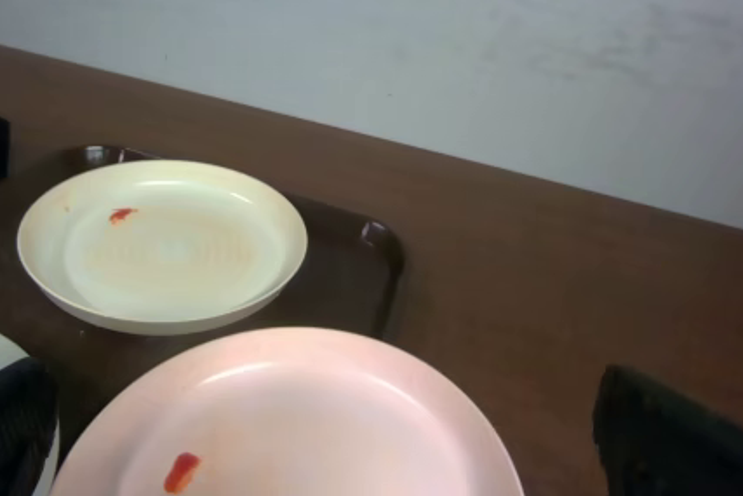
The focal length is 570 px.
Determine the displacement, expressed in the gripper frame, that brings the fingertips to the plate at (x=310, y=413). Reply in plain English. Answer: 7 mm to the left, 157 mm down and 142 mm forward.
